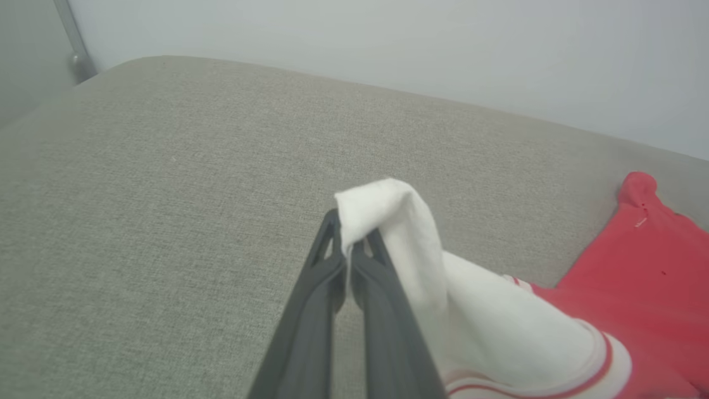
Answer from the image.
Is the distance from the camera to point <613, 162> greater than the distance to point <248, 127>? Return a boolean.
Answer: true
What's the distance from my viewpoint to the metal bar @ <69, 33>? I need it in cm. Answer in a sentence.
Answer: I'd estimate 64.5 centimetres.
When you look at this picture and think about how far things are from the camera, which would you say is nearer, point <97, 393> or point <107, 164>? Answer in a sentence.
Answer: That's point <97, 393>.
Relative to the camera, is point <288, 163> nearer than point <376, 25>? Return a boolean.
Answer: true
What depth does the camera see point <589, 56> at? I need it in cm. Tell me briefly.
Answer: About 56.2 centimetres from the camera.
